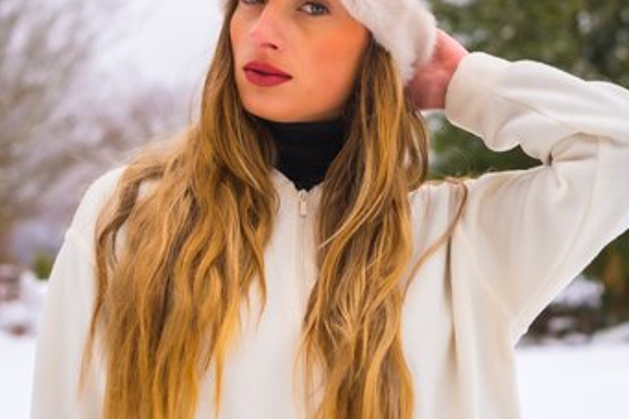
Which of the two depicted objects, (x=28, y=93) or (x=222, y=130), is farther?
(x=28, y=93)

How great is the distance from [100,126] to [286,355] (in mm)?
13368

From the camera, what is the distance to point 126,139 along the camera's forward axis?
14185 mm

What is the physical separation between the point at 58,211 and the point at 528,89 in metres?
19.6

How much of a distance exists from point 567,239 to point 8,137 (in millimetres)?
8257

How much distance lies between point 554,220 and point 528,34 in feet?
23.8

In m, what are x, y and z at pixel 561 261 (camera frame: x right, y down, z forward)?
(0.46, 0.10, 1.55)

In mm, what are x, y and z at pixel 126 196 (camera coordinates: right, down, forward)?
(-378, -27, 1686)

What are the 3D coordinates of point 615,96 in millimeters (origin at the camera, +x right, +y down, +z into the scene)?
(566, -211, 1541)

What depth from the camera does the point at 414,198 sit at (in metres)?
1.73

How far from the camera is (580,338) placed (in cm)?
821

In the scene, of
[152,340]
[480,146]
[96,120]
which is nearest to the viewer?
[152,340]

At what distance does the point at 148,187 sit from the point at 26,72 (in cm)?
756

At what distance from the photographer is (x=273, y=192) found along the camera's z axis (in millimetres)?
1667

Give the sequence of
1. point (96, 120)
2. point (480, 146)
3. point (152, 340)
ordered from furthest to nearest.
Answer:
point (96, 120), point (480, 146), point (152, 340)

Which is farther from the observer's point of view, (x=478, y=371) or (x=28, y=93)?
(x=28, y=93)

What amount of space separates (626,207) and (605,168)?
9 centimetres

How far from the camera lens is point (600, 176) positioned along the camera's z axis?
1.49 m

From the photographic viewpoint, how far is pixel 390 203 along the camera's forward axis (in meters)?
1.63

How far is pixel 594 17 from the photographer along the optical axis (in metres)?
8.35

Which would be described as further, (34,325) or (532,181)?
(34,325)

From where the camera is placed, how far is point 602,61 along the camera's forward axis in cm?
844

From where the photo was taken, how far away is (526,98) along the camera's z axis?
158 cm
